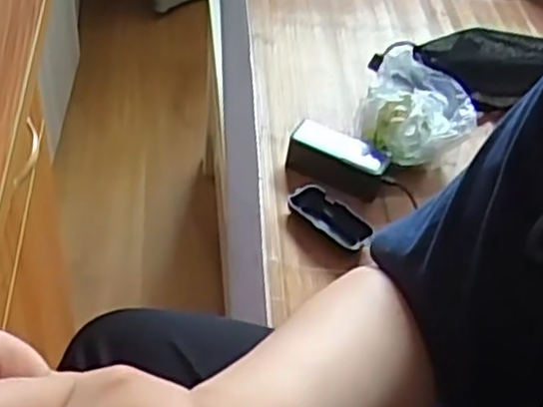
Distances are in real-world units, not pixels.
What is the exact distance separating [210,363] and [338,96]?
615 millimetres

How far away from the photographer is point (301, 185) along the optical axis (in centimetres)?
92.5

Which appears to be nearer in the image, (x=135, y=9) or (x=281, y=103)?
(x=281, y=103)

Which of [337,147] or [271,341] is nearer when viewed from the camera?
[271,341]

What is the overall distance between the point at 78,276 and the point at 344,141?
576 millimetres

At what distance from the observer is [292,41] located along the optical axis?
1144 mm

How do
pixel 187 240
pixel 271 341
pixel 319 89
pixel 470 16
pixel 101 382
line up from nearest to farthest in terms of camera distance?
pixel 101 382 < pixel 271 341 < pixel 319 89 < pixel 470 16 < pixel 187 240

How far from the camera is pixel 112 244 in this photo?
131.0 cm

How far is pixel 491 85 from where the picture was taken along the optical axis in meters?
1.081

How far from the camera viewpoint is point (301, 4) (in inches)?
48.09

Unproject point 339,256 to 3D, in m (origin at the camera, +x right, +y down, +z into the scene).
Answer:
(0.081, 0.063, 0.884)

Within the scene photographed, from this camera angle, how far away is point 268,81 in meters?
1.039

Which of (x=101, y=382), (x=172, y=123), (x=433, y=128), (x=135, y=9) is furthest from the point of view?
(x=135, y=9)

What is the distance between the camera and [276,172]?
0.974m

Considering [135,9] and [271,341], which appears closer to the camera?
[271,341]

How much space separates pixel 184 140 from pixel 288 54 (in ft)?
1.533

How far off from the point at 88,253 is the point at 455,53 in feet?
2.248

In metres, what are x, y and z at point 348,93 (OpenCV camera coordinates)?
(0.113, -0.161, 1.094)

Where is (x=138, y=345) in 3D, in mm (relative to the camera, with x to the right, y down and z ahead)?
(-95, 101, 530)

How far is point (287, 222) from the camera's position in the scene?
90.1 centimetres

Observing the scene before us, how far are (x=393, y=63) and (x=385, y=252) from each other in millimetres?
590

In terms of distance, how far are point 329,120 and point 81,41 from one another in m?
0.837

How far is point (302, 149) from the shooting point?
954mm
